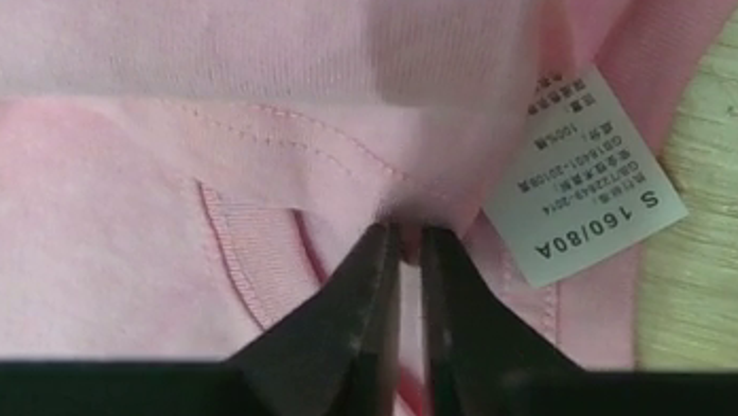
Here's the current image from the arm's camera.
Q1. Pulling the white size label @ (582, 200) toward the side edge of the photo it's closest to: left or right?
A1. right

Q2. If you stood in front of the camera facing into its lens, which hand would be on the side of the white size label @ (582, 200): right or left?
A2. left

